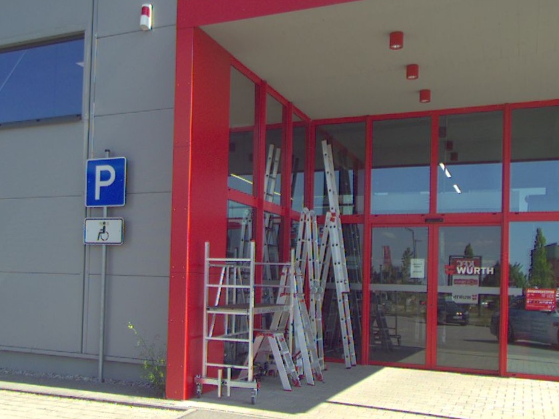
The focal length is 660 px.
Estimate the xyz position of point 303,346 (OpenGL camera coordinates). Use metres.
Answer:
(0.32, -1.79, -9.01)

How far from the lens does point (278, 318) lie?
9.19 meters

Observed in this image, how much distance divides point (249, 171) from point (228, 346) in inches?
94.6

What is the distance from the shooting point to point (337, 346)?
1074cm

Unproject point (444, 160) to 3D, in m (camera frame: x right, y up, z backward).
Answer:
(3.62, 1.03, -15.56)

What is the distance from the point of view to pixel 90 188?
8258 mm

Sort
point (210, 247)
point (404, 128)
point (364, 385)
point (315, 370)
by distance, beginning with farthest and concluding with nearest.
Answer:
1. point (404, 128)
2. point (315, 370)
3. point (364, 385)
4. point (210, 247)

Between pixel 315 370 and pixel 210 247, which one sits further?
pixel 315 370

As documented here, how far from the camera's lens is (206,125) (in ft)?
25.6

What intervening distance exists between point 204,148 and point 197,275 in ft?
4.67

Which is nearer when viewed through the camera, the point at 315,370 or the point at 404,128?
the point at 315,370

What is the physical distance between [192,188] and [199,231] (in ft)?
1.59

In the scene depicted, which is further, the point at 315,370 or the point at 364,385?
the point at 315,370

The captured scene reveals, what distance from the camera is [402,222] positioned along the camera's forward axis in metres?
11.1

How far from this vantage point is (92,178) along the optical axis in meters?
8.25

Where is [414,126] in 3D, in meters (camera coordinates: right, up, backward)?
(2.38, 1.42, -12.52)

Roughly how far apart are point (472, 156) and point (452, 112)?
177 inches

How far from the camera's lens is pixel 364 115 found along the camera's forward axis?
1140 cm

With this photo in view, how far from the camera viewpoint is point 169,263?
23.3ft

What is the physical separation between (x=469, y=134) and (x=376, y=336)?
4418 mm

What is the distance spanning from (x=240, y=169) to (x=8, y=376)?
9992 mm

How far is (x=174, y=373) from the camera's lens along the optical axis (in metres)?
7.00

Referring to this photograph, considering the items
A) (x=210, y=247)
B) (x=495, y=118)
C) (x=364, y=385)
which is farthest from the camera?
(x=495, y=118)
